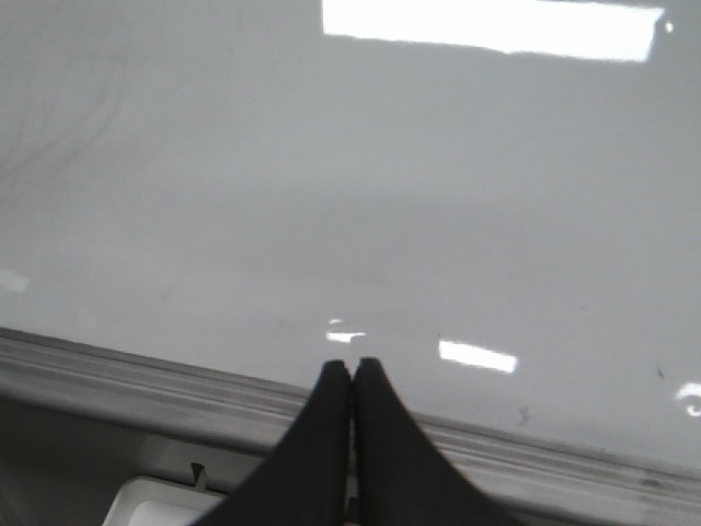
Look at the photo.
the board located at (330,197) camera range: 17 cm.
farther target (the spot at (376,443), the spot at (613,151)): The spot at (613,151).
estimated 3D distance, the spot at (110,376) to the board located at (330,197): 9 cm.
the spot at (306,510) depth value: 6 cm.
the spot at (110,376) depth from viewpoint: 17 cm.
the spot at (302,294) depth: 17 cm.
